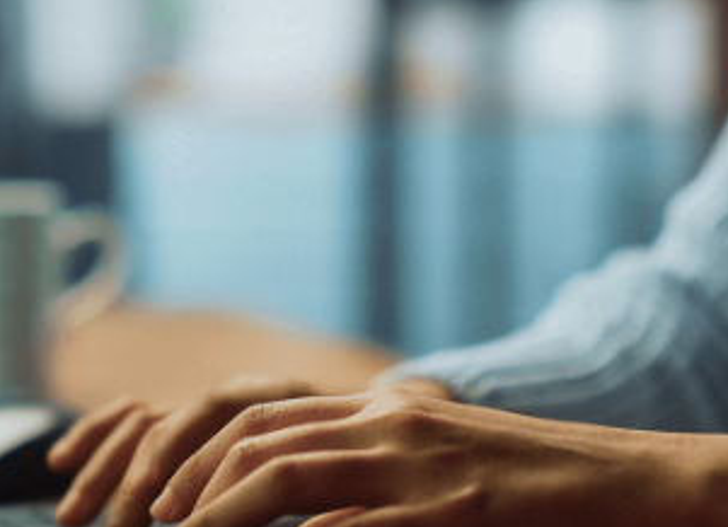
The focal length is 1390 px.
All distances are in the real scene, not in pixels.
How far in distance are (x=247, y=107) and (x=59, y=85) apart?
0.46 metres

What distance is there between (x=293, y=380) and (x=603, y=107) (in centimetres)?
311

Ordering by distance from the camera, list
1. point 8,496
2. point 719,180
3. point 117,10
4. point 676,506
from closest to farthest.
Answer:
point 676,506, point 8,496, point 719,180, point 117,10

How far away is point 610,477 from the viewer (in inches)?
20.3

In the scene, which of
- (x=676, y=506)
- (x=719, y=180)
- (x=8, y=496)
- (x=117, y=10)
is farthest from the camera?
(x=117, y=10)

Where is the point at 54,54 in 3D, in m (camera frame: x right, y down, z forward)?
(-0.74, -0.50, 3.38)

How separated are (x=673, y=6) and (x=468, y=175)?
2.29 ft

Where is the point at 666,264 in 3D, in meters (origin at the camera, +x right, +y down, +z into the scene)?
(0.21, 0.00, 0.95)

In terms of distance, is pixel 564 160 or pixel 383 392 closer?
pixel 383 392

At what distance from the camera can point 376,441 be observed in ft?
1.72

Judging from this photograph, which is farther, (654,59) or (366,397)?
(654,59)

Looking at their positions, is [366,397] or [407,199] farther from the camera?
[407,199]

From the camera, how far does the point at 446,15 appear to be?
3.49 m

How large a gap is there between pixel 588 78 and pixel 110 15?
122 cm

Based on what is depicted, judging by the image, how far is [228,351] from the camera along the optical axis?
148 cm

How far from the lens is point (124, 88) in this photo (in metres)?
3.42

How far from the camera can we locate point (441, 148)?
3548 millimetres

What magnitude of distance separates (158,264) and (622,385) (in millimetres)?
2798

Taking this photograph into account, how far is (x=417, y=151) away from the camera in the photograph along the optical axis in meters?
3.51

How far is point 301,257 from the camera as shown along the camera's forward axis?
3563 millimetres

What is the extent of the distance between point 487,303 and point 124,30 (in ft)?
3.74

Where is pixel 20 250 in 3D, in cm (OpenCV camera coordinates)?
(-27, -1, 111)

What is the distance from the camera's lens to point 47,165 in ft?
11.0
